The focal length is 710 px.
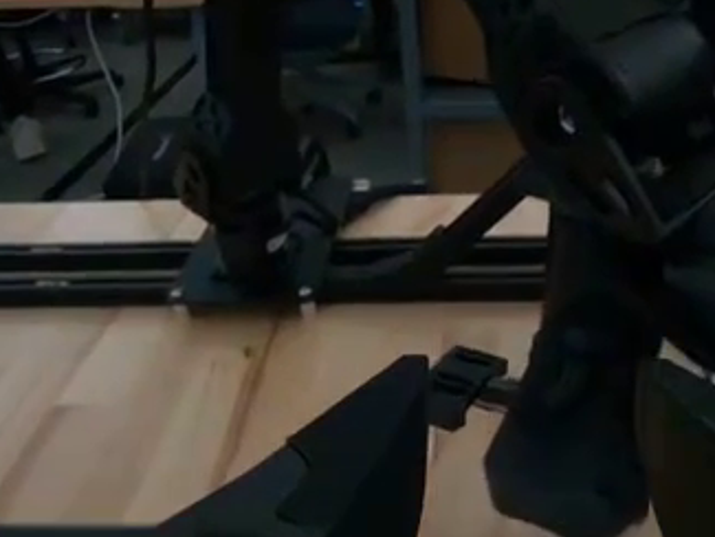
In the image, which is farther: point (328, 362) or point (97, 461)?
point (328, 362)

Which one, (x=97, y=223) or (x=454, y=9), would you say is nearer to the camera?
(x=97, y=223)

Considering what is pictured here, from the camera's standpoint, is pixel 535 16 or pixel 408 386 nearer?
pixel 408 386

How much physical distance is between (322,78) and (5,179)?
1.508 meters

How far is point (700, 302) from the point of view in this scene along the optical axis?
0.240m

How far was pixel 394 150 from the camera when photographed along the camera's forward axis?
3.101 meters

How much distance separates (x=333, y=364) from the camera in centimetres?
56.4

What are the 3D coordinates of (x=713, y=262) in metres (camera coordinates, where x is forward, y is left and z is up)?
(0.242, -0.129, 0.002)

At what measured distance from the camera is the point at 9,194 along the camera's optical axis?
308.7 cm

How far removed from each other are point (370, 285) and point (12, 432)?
282mm

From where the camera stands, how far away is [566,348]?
0.946 ft

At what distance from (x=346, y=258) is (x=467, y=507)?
0.948 feet

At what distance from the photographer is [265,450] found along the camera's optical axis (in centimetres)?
49.9

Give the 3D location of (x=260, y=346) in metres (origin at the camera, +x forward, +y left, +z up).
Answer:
(0.594, 0.075, -0.063)

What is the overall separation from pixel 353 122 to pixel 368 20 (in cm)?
47.3

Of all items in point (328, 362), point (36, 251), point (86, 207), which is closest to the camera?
point (328, 362)

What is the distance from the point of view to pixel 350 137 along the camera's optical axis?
10.801ft

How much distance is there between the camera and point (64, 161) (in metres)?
3.294

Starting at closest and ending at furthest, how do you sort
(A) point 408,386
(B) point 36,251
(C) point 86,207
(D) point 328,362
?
(A) point 408,386 → (D) point 328,362 → (B) point 36,251 → (C) point 86,207

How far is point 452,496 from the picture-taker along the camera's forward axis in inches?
17.48

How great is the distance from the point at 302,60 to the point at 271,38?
112.01 inches

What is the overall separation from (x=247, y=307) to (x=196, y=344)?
2.04 inches

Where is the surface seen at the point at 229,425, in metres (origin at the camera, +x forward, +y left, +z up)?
(0.524, 0.087, -0.111)
